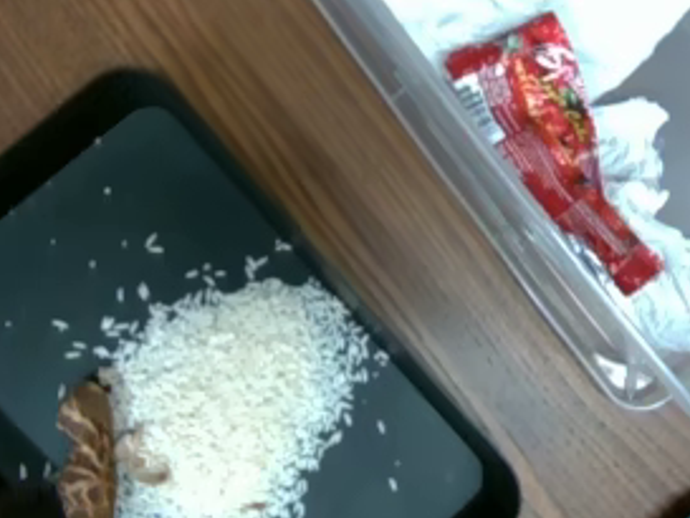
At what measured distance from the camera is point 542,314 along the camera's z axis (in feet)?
1.33

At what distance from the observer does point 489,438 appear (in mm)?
406

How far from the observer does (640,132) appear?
0.38 meters

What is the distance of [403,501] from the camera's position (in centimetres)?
40.4

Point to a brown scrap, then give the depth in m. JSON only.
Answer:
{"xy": [89, 461], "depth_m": 0.381}

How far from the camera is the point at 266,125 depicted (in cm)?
40.5

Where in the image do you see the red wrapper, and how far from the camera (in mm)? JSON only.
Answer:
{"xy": [557, 135], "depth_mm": 363}

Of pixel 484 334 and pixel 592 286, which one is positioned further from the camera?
pixel 484 334

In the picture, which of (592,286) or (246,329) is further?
(246,329)

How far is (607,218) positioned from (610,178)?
24mm

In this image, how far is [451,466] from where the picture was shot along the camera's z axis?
1.329 feet

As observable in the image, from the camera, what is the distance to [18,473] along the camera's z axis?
1.322ft

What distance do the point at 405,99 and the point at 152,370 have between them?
17.6cm

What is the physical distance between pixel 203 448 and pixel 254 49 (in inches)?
7.54

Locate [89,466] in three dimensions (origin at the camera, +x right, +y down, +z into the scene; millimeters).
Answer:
(-109, 90, 381)

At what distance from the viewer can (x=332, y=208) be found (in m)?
0.41

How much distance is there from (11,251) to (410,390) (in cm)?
19.6

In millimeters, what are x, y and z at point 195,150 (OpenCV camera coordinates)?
(-68, -52, 402)
